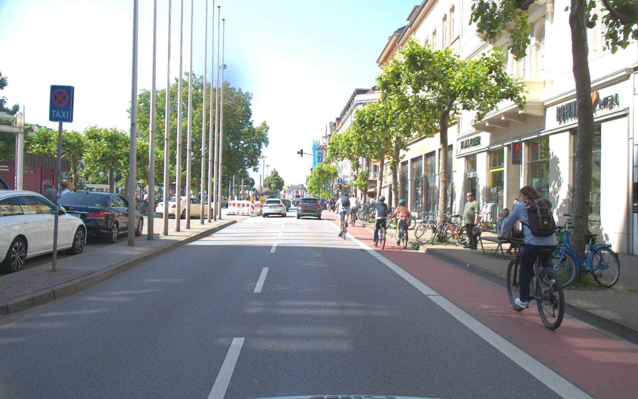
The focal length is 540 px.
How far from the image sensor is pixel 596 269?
37.7 feet

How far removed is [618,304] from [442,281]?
3240 millimetres

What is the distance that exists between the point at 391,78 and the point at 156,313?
44.0ft

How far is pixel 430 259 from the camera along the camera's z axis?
14.4 meters

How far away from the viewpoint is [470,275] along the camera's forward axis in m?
11.3

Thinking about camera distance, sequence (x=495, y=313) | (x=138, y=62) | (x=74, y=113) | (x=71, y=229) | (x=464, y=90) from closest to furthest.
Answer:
(x=495, y=313)
(x=74, y=113)
(x=71, y=229)
(x=138, y=62)
(x=464, y=90)

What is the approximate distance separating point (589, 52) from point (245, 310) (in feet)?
24.8

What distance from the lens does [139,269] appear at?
38.4 feet

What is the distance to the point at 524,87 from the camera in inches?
822

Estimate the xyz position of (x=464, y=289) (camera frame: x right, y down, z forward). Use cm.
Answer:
(249, 158, 957)

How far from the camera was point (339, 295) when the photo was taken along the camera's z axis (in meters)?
8.50

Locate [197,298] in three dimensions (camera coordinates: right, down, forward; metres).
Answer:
(-1.96, 1.50, 8.34)

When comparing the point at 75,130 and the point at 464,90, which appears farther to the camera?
the point at 75,130

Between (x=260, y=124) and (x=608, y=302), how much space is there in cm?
6977

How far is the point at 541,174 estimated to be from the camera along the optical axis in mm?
22613

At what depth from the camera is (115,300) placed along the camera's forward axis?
8.11 meters

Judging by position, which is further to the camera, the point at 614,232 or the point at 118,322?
the point at 614,232

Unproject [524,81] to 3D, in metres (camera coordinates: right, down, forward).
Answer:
(7.78, -4.25, 20.82)

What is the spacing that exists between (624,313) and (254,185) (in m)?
55.8

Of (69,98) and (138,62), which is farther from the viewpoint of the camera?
(138,62)

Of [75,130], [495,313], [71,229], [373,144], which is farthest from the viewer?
[75,130]

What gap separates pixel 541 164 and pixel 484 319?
675 inches

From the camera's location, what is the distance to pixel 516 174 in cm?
2434
